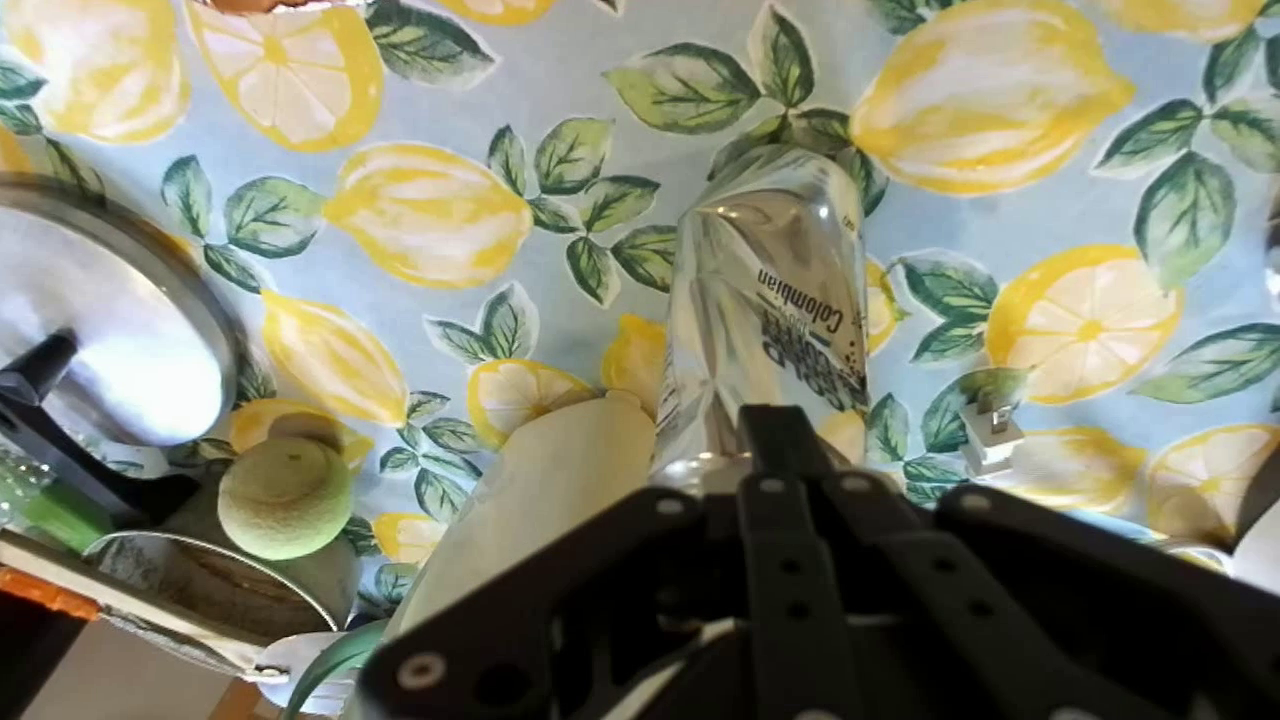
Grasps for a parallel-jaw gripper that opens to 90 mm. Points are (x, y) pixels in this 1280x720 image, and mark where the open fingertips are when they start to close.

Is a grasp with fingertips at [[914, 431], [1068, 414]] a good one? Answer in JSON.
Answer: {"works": true}

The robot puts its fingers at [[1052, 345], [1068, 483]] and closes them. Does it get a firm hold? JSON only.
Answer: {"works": false, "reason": "misses"}

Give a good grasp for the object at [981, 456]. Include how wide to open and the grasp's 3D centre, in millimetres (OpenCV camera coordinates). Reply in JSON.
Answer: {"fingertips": [[948, 435], [1032, 423]], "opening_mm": 36, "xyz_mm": [159, 29, 339]}

